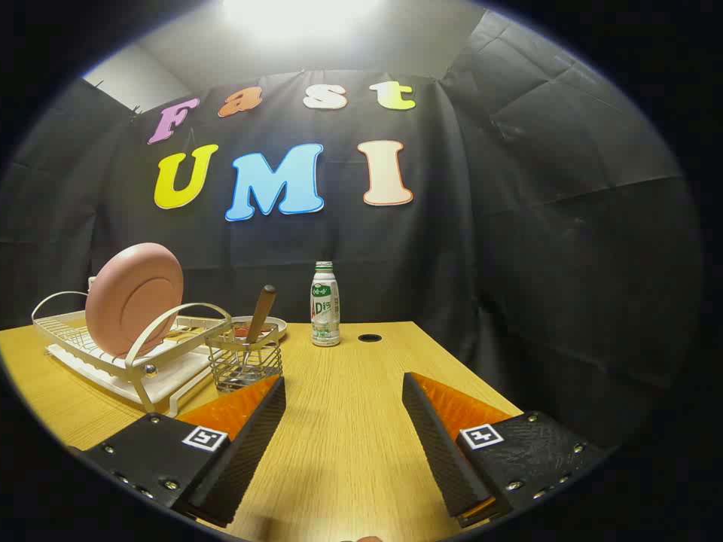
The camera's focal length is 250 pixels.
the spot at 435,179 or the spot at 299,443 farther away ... The spot at 435,179.
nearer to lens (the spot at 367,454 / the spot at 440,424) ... The spot at 440,424.
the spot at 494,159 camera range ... 598 mm.
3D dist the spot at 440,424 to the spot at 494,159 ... 787 mm.
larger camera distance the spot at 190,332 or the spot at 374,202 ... The spot at 374,202.
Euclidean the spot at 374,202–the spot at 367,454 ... 754 mm.
